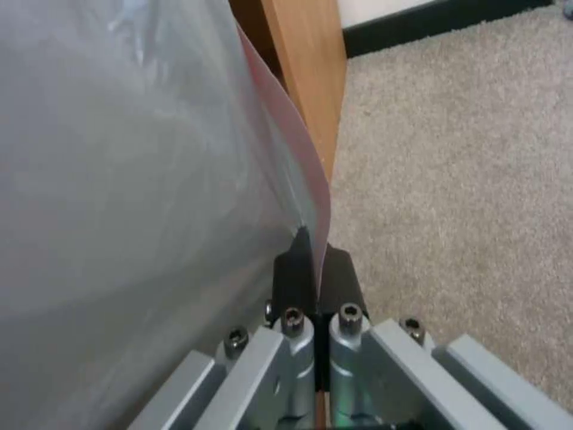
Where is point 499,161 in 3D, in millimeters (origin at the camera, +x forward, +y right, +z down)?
(403, 296, -57)

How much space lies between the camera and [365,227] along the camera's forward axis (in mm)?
429

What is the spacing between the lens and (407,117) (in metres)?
0.51

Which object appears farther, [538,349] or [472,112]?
[472,112]

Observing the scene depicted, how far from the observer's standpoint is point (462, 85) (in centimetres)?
49.7

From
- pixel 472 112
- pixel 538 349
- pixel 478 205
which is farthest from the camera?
pixel 472 112

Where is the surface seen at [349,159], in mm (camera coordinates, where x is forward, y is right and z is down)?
(509, 108, -74)

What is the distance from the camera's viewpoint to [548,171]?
1.217ft

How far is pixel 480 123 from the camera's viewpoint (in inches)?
17.50

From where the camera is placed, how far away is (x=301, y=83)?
41.9cm

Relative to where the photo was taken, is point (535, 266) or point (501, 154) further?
point (501, 154)

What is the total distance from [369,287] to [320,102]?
0.789 ft

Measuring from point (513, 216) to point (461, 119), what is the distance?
15.5cm

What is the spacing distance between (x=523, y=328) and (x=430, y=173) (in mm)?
194

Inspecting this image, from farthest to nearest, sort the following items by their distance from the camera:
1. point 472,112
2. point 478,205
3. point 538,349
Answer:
point 472,112 > point 478,205 > point 538,349

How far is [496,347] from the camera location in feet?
0.98

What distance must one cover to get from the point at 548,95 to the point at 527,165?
114mm

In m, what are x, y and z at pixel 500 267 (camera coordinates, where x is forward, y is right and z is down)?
(0.336, 0.248, 0.046)

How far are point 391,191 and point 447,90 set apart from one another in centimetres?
19.3

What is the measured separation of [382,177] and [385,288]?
0.15 metres

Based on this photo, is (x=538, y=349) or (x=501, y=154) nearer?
(x=538, y=349)

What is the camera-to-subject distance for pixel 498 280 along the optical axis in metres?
0.33

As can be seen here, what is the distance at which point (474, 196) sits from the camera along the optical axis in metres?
0.39
